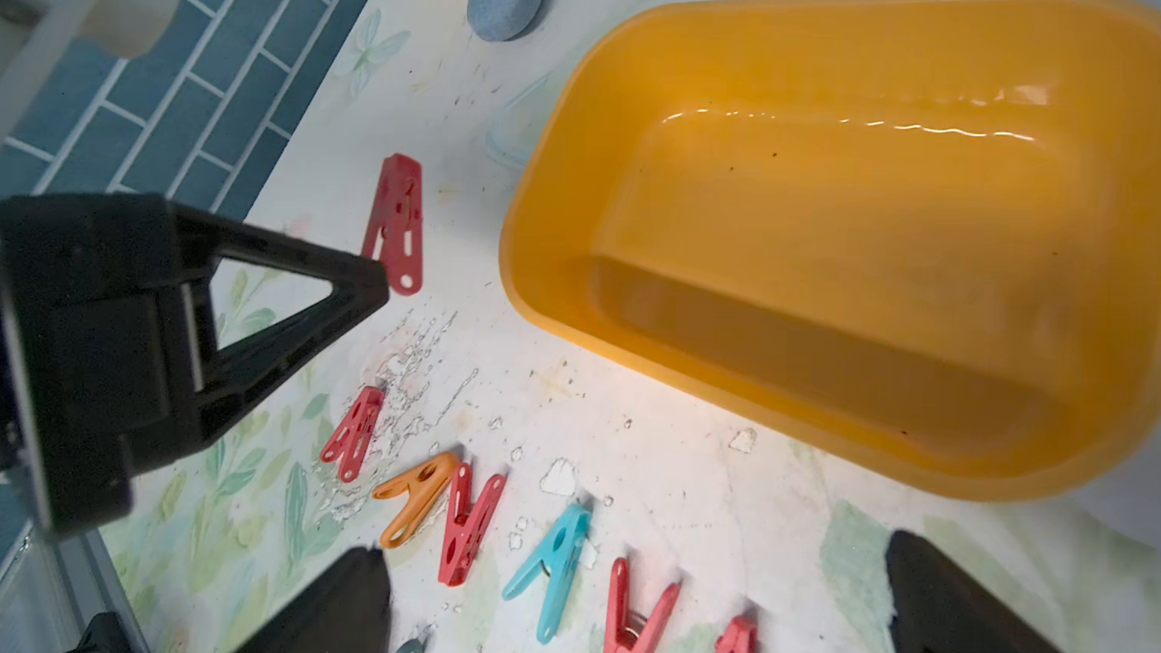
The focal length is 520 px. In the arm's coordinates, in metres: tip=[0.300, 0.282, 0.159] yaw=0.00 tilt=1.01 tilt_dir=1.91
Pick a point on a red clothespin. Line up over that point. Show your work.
Red clothespin: at (627, 642)
Going straight down, the gripper lands at: (792, 555)
Gap right in the image ≈ -0.072 m
Gap up in the image ≈ -0.033 m
Image right, in the arm's axes = (cos(yaw), sin(yaw)) = (cos(0.00), sin(0.00)) = (1.000, 0.000)
Image up, in the arm's axes = (-sin(yaw), cos(yaw)) = (0.000, 1.000)
Move = gap right × image right + gap up × image up = -0.072 × (1.000, 0.000) + (-0.033) × (0.000, 1.000) = (-0.072, -0.033) m
New position = tip + move = (0.300, 0.282) + (-0.072, -0.033) = (0.228, 0.249) m
Distance to move = √((-0.072)² + (-0.033)²) = 0.079 m
Lined up before the move (within 0.02 m)? 0.079 ≥ 0.02, so no
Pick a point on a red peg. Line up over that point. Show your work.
Red peg: at (735, 651)
Going straight down, the gripper lands at: (792, 555)
Gap right in the image ≈ -0.024 m
Gap up in the image ≈ -0.032 m
Image right, in the arm's axes = (cos(yaw), sin(yaw)) = (cos(0.00), sin(0.00)) = (1.000, 0.000)
Image up, in the arm's axes = (-sin(yaw), cos(yaw)) = (0.000, 1.000)
Move = gap right × image right + gap up × image up = -0.024 × (1.000, 0.000) + (-0.032) × (0.000, 1.000) = (-0.024, -0.032) m
New position = tip + move = (0.300, 0.282) + (-0.024, -0.032) = (0.276, 0.250) m
Distance to move = √((-0.024)² + (-0.032)²) = 0.040 m
Lined up before the move (within 0.02 m)? 0.040 ≥ 0.02, so no
